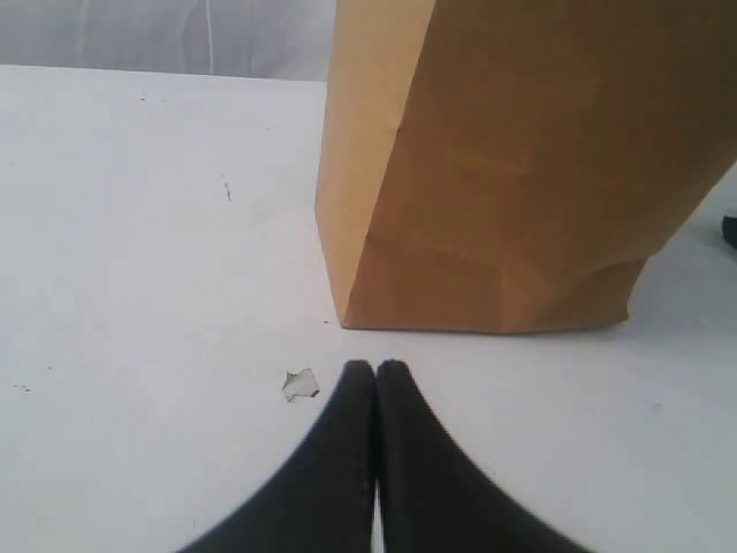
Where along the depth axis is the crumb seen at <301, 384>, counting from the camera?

Around 12.3 inches

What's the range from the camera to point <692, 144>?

Around 10.8 inches

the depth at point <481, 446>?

Around 11.8 inches

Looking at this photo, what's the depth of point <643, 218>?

Around 12.3 inches

